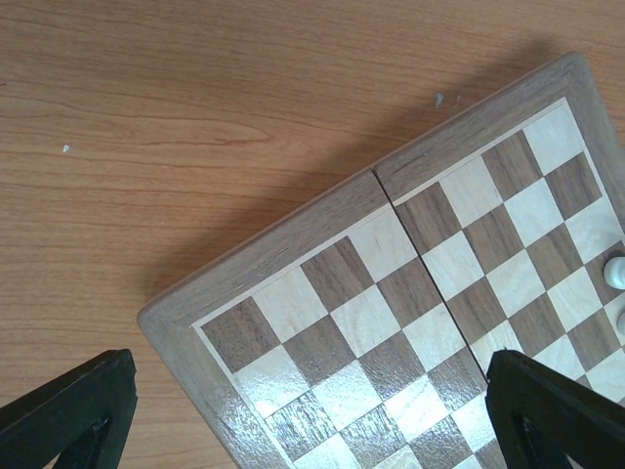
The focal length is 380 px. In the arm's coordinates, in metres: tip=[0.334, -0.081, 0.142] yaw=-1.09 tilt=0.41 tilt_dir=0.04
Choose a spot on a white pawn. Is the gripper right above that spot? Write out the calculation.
White pawn: pixel (615, 268)
Where the gripper would land: (274, 291)
Error right in the image ≈ 0.202 m
Error up in the image ≈ 0.006 m
Image right, in the arm's axes = (cos(yaw), sin(yaw)) = (cos(-1.09), sin(-1.09)) = (0.462, -0.887)
Image up, in the arm's axes = (-sin(yaw), cos(yaw)) = (0.887, 0.462)
Move = error right × image right + error up × image up = 0.202 × (0.462, -0.887) + 0.006 × (0.887, 0.462) = (0.099, -0.176) m
Goal = tip + move = (0.334, -0.081) + (0.099, -0.176) = (0.433, -0.257) m
Length of the move = √(0.099² + (-0.176)²) = 0.202 m
Lined up (within 0.02 m)? 0.202 ≥ 0.02, so no
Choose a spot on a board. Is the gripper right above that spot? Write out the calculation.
Board: pixel (335, 342)
Where the gripper would land: (274, 291)
Error right in the image ≈ 0.032 m
Error up in the image ≈ -0.029 m
Image right, in the arm's axes = (cos(yaw), sin(yaw)) = (cos(-1.09), sin(-1.09)) = (0.462, -0.887)
Image up, in the arm's axes = (-sin(yaw), cos(yaw)) = (0.887, 0.462)
Move = error right × image right + error up × image up = 0.032 × (0.462, -0.887) + (-0.029) × (0.887, 0.462) = (-0.011, -0.042) m
Goal = tip + move = (0.334, -0.081) + (-0.011, -0.042) = (0.323, -0.123) m
Length of the move = √((-0.011)² + (-0.042)²) = 0.043 m
Lined up (within 0.02 m)? 0.043 ≥ 0.02, so no
